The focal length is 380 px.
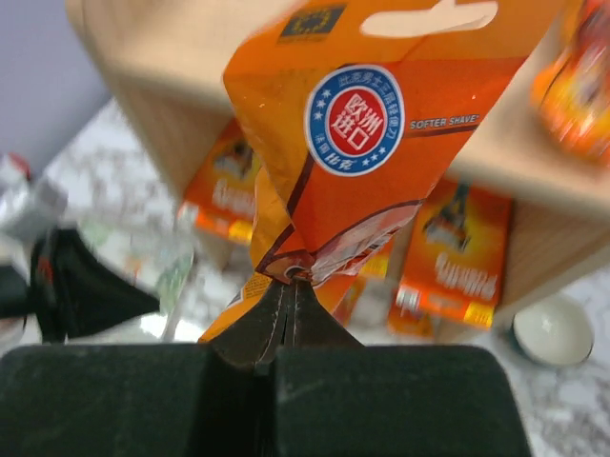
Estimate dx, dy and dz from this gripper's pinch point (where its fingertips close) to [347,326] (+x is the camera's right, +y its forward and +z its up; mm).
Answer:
(71, 460, -136)

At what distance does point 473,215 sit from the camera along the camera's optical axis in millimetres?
429

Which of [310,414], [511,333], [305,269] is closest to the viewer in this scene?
[310,414]

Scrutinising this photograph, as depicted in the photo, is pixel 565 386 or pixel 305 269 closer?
pixel 305 269

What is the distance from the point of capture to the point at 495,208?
17.02 inches

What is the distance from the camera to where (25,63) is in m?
0.680

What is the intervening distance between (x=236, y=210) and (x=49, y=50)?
0.592 metres

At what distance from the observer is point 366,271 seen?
0.412 metres

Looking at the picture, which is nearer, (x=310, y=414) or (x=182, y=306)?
(x=310, y=414)

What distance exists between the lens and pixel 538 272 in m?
0.326

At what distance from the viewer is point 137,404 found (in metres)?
0.031

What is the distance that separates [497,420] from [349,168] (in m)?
0.069

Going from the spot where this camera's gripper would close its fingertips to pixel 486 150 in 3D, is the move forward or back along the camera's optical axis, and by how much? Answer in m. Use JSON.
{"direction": "forward", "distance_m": 0.085}

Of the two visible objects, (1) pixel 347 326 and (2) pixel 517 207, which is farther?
(1) pixel 347 326

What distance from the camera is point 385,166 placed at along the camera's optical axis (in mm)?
92

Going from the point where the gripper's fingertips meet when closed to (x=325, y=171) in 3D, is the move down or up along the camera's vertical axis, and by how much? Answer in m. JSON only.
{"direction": "up", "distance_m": 0.034}

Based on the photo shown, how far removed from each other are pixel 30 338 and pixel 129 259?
18.3 centimetres

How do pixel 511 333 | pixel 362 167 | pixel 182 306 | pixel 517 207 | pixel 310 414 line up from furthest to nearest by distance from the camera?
pixel 182 306 → pixel 511 333 → pixel 517 207 → pixel 362 167 → pixel 310 414

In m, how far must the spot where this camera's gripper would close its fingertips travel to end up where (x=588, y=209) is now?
0.195

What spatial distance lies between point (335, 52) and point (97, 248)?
714 millimetres

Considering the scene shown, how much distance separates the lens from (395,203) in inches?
3.93

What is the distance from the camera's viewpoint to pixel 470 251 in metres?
0.408

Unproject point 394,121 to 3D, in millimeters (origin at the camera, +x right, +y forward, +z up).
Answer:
(20, 85, 25)

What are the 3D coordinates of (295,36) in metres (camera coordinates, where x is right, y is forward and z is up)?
(-0.003, 0.082, 0.043)

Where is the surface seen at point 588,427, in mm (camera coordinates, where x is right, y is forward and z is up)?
(407, 537, -285)

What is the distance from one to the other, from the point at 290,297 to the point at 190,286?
57.1 centimetres

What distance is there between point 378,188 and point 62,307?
0.349 metres
